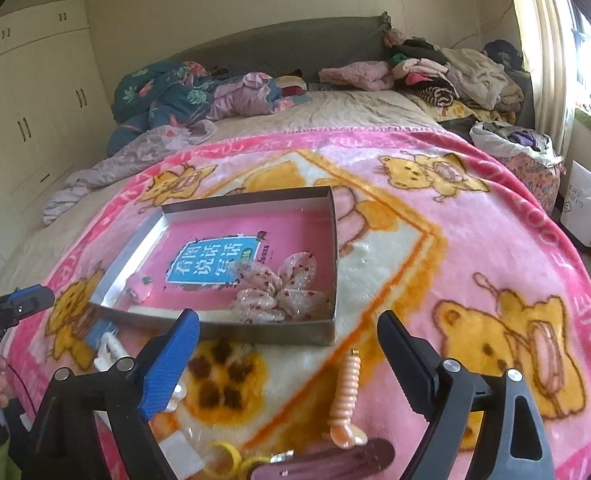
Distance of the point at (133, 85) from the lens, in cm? The distance from the camera to the point at (133, 85) comes out to 101.6 cm.
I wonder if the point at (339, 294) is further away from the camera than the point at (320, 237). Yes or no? No
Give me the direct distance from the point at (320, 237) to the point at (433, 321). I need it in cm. The distance separating the point at (320, 237) and the point at (433, 321) is roughly 17.6 cm.
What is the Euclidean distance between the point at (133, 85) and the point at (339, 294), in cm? Measured in 3D, the distance from the point at (133, 85) to the point at (339, 294) is 156.2 cm.
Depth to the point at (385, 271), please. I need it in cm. The distance between the lens and the point at (385, 271) is 26.5 cm.
